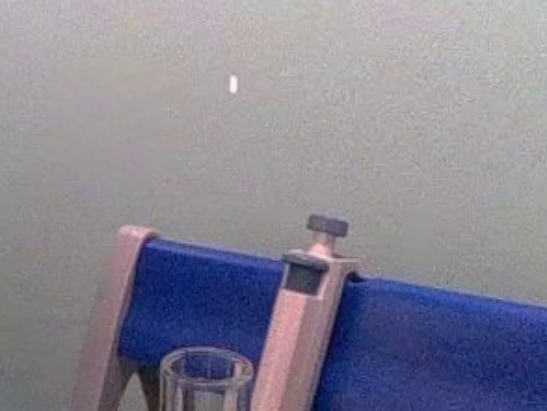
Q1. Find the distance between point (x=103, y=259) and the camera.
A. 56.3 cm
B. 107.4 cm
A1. A

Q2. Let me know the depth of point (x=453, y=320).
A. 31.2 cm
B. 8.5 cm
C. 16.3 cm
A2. A

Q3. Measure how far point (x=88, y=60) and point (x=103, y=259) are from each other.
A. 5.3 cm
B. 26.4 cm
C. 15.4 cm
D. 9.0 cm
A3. C

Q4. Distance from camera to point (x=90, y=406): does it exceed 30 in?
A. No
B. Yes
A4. A

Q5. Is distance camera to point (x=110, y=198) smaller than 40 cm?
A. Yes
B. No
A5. B

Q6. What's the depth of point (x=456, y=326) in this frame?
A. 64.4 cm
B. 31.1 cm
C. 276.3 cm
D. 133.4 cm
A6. B

